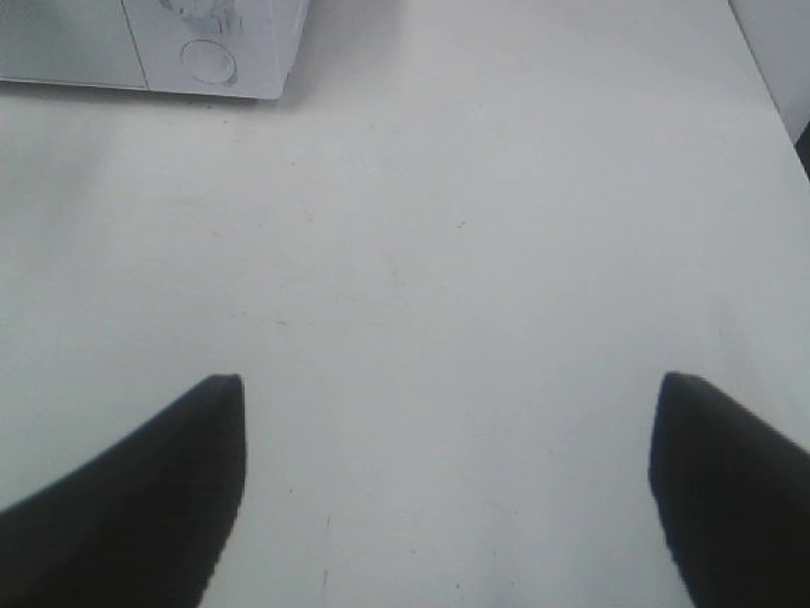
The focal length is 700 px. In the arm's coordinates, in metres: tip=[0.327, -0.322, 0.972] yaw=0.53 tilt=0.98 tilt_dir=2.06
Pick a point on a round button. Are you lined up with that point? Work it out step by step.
Round button: at (208, 60)
Spot straight below the gripper: below the image
Error right in the image ≈ -0.144 m
Error up in the image ≈ 0.338 m
Image right, in the arm's axes = (cos(yaw), sin(yaw)) = (cos(0.53), sin(0.53)) = (0.863, 0.506)
Image up, in the arm's axes = (-sin(yaw), cos(yaw)) = (-0.506, 0.863)
Move = error right × image right + error up × image up = -0.144 × (0.863, 0.506) + 0.338 × (-0.506, 0.863) = (-0.295, 0.219) m
New position = tip + move = (0.327, -0.322) + (-0.295, 0.219) = (0.032, -0.103) m
Distance to move = √((-0.295)² + 0.219²) = 0.367 m
Lined up (within 0.02 m)? 0.367 ≥ 0.02, so no
